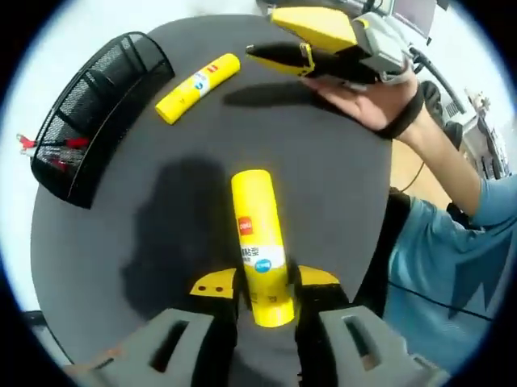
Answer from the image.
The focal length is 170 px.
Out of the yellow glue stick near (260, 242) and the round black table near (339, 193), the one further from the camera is the round black table.
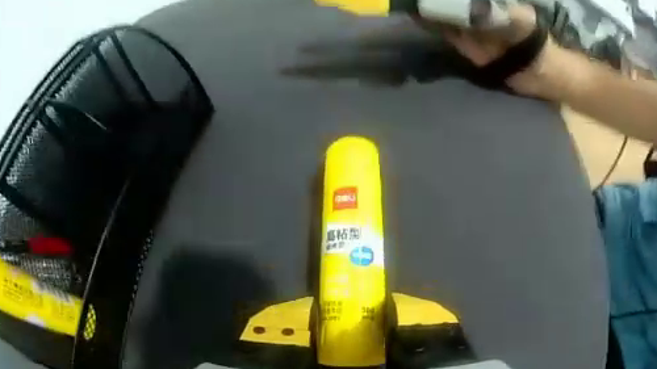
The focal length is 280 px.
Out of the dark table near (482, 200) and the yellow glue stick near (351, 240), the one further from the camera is the dark table.
